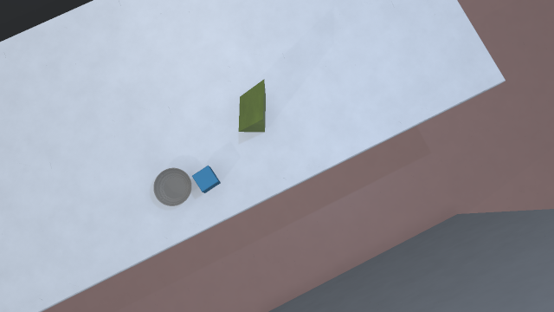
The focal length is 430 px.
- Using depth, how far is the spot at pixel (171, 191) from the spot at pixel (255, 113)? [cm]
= 25.6
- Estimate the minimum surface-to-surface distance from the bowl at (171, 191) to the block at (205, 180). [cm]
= 0.7
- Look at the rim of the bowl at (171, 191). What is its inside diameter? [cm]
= 8.0
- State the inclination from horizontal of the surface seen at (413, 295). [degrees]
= 90
